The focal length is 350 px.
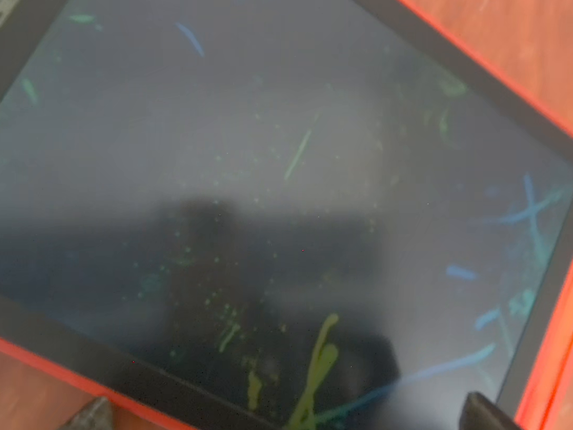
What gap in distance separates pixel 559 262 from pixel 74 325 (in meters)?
0.152

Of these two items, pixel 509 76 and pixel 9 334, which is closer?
pixel 9 334

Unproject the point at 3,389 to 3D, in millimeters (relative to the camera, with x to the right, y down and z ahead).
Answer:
(-72, 41, 92)

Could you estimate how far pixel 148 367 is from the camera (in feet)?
0.305

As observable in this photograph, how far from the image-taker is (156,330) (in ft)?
0.307

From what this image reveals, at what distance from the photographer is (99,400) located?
91 mm

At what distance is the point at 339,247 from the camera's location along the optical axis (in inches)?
4.15

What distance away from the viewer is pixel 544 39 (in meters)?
0.130

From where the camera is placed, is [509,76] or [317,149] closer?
[317,149]

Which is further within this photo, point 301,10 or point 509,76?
point 509,76

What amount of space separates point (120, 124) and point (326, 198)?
0.059 metres

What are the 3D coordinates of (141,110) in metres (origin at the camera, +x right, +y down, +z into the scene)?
(-0.039, -0.026, 0.095)

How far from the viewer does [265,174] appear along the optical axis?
102mm

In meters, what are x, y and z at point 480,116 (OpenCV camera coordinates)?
(0.065, -0.031, 0.118)

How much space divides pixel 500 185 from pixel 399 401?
0.074 m

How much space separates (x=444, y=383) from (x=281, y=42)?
0.365 ft

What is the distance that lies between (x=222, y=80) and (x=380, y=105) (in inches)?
1.92

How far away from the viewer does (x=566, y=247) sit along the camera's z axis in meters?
0.124

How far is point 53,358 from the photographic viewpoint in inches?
3.47

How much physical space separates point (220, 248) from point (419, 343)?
67mm

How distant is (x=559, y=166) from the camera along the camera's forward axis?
0.405 ft
